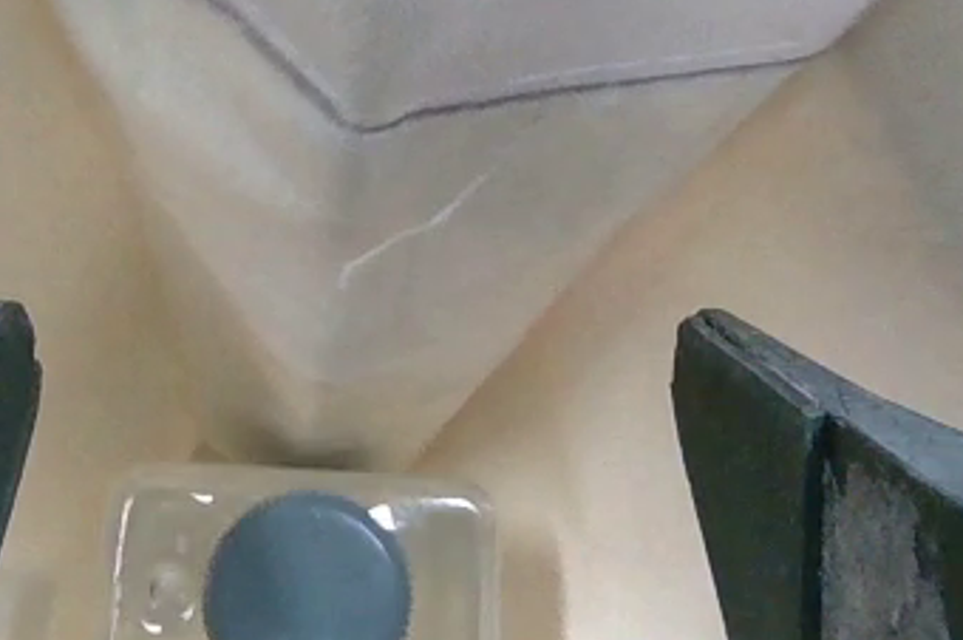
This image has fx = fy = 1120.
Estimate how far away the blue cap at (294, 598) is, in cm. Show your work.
Actual size ≈ 3.3 cm
Edge pixels: (205, 598), (409, 598)
Size in pixels = 409 - 205 = 204 px
Distance from the camera = focal length * actual size / size in pixels = 1120 * 3.3 / 204 = 18.1 cm
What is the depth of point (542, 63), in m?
0.132
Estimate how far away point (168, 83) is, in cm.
16.7
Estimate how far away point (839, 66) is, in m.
0.145
